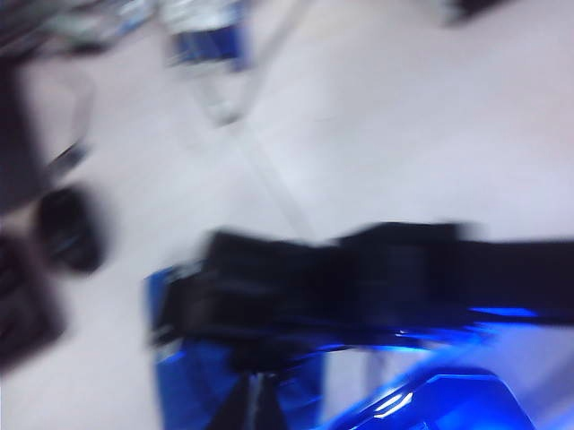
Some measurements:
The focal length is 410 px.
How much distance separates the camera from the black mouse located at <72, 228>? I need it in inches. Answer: 17.2in
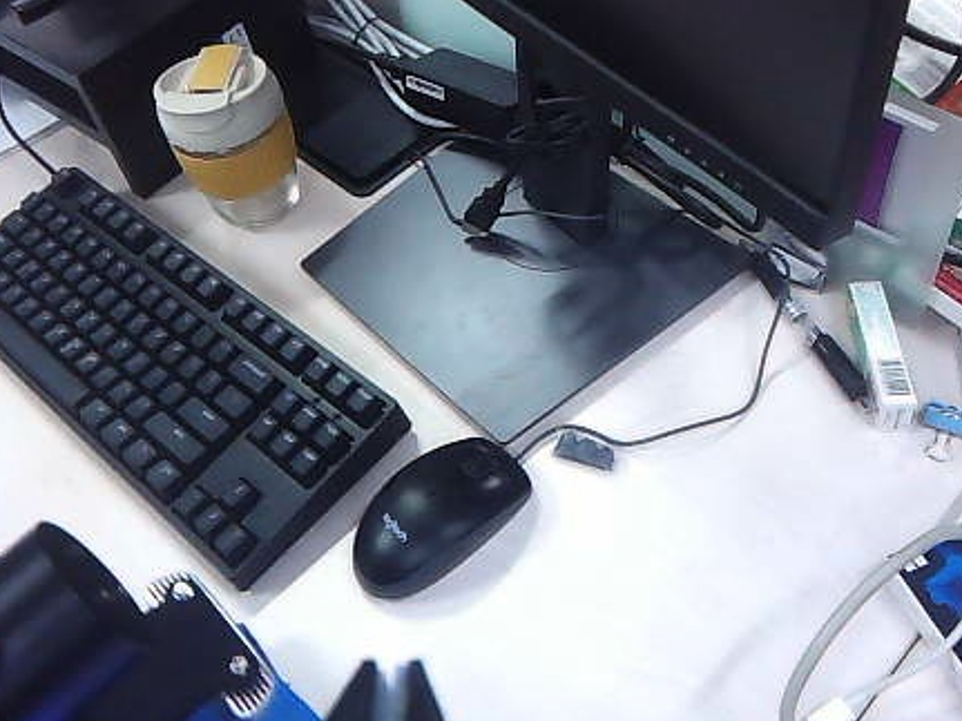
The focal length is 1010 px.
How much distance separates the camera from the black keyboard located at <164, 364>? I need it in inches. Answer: 25.5in
